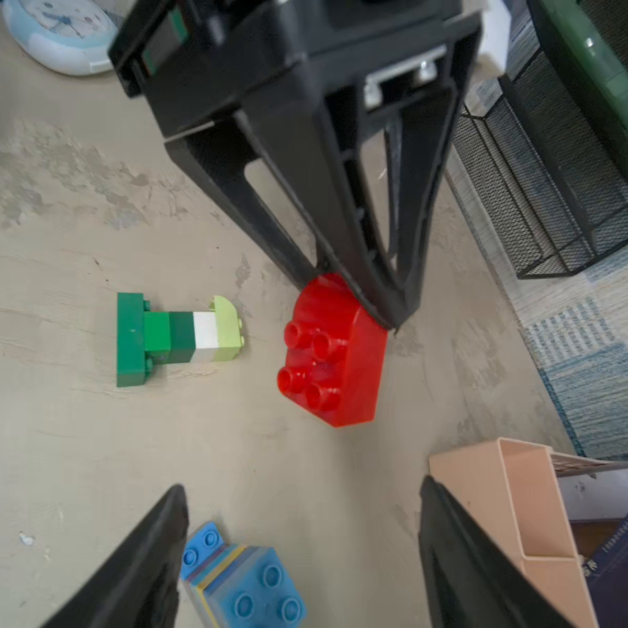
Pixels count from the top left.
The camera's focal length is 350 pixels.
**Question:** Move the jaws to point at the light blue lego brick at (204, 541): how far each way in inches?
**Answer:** It needs 2.8 in to the left and 6.1 in down.

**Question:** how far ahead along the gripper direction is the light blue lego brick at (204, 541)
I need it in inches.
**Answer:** The light blue lego brick at (204, 541): 3.5 in.

